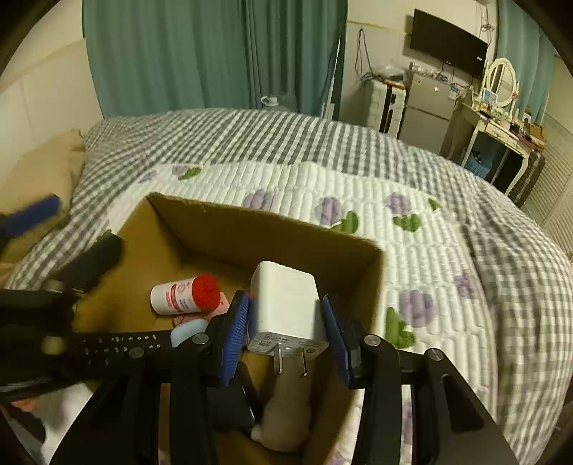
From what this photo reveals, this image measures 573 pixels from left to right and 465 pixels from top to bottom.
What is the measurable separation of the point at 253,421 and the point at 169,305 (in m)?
0.14

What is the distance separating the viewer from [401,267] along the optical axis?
23.3 centimetres

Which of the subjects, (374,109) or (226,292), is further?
(374,109)

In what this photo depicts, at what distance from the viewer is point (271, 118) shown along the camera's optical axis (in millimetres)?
436

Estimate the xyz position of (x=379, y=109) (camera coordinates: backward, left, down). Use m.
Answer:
(-1.319, -0.691, -0.967)

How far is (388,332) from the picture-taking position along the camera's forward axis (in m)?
0.19

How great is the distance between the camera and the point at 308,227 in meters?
0.15

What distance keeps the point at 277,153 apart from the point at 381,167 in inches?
7.12

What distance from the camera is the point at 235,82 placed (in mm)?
1565

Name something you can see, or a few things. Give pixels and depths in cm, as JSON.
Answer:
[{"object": "cardboard box", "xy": [251, 229], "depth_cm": 17.9}, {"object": "red cap", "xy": [206, 293], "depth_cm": 19.9}, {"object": "black remote control", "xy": [118, 343], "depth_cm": 14.3}, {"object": "white plug charger", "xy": [287, 308], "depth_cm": 10.6}]

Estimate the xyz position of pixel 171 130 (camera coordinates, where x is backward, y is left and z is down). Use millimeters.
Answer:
(-424, 272, -259)

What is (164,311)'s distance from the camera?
0.20 meters

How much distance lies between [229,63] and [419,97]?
153.7 cm

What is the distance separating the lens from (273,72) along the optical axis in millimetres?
1672

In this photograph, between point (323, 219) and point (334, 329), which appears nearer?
point (334, 329)

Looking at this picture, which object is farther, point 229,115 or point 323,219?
point 229,115

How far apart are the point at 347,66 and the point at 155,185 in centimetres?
196.3

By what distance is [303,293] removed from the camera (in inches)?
4.61
